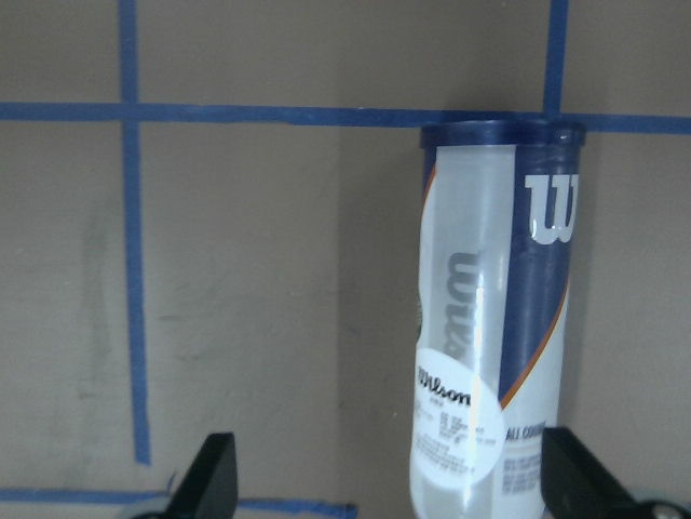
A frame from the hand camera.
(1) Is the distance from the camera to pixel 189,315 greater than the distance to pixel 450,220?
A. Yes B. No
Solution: A
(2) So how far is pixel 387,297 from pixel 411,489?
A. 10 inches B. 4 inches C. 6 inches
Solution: B
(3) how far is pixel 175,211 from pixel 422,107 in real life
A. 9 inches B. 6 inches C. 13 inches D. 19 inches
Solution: B
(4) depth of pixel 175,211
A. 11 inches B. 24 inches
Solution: A
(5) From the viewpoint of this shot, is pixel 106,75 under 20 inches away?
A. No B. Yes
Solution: B
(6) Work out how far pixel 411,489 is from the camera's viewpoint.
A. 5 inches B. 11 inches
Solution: B
